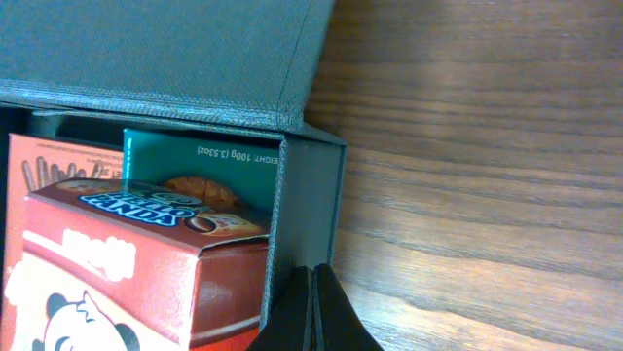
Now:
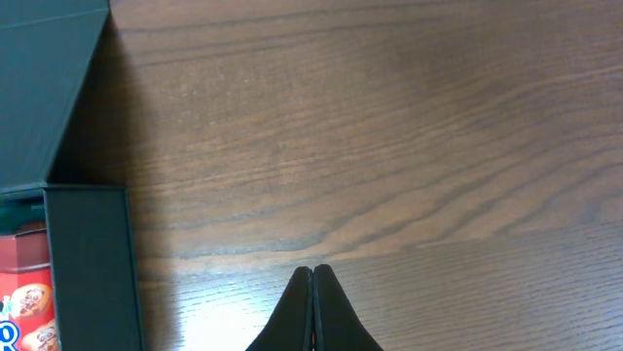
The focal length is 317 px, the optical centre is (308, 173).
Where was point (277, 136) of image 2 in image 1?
out of view
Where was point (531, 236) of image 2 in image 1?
out of view
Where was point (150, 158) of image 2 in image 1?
[400, 100]
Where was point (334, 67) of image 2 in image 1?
out of view
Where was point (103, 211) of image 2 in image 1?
[324, 193]
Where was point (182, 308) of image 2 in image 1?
out of view
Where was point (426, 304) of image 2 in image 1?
out of view
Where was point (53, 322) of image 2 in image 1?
out of view
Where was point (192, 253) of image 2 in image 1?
[435, 302]
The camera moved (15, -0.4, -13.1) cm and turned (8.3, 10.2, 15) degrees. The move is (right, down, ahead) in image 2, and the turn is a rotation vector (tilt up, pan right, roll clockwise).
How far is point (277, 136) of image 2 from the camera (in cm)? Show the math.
Same point in image 1: out of view, so can't triangulate
Depth by eye ≈ 27.4 cm
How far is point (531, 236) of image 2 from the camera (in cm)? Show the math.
Same point in image 1: out of view, so can't triangulate
Depth by eye ≈ 25.6 cm
